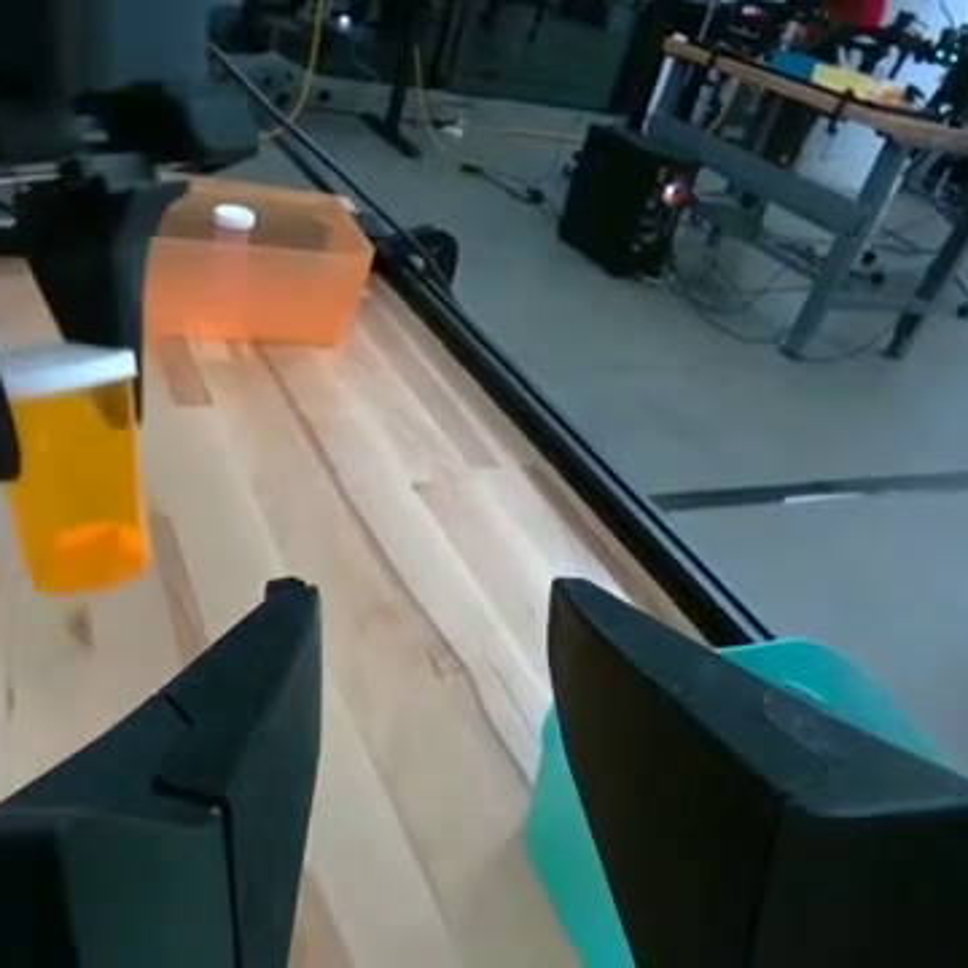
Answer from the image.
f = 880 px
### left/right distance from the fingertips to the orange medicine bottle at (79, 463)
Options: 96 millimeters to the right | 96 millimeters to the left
96 millimeters to the left

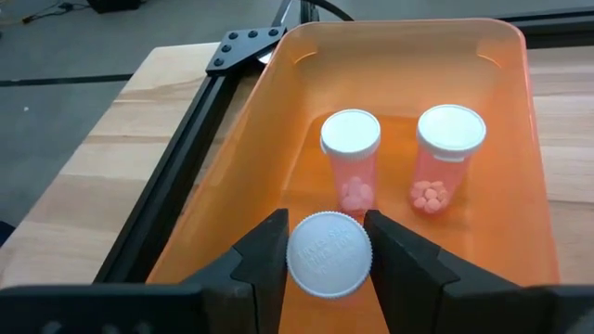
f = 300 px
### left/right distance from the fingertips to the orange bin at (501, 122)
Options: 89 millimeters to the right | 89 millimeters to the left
89 millimeters to the right

